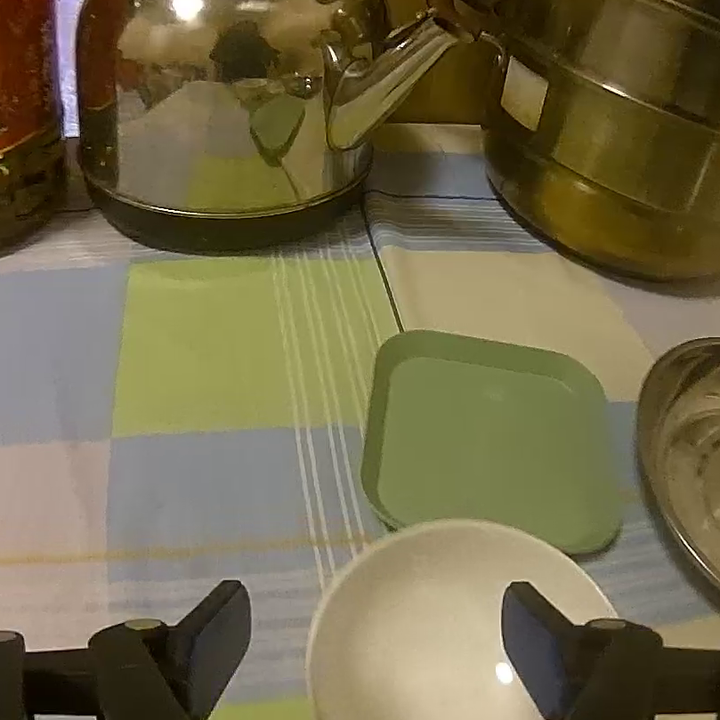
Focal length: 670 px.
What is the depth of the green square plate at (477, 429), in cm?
38.5
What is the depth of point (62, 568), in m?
0.29
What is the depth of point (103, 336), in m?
0.38
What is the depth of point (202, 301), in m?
0.41
